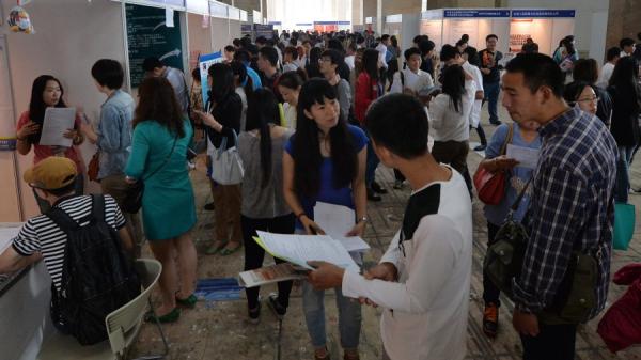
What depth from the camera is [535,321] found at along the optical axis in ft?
5.86

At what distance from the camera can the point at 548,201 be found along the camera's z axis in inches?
65.3

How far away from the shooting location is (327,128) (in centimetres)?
264

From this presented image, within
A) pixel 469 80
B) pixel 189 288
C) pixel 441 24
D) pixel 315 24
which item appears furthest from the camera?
pixel 315 24

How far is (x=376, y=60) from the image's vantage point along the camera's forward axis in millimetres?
5824

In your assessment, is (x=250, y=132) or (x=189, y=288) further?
(x=189, y=288)

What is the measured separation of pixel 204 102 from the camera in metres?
5.25

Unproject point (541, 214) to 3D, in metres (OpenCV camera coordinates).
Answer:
(0.70, 0.11, 1.69)

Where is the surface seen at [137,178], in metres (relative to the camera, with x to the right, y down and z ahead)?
(-1.08, -0.01, 3.14)

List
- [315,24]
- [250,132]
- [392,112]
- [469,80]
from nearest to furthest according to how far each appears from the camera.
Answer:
[392,112]
[250,132]
[469,80]
[315,24]

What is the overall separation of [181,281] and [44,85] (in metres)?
1.74

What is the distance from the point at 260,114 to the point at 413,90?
3.48 m

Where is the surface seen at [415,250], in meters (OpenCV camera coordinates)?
(0.26, 0.19, 1.46)

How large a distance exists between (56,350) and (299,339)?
1.38m

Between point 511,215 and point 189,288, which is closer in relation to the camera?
point 511,215

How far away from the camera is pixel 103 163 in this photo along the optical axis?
3.90 m

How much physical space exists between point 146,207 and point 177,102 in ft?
2.22

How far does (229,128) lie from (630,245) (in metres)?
3.59

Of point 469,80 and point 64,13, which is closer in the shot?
point 64,13

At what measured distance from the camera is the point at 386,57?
12312 millimetres

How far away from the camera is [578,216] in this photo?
5.34 feet

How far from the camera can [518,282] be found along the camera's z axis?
1811 mm

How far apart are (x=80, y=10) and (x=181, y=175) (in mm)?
1814
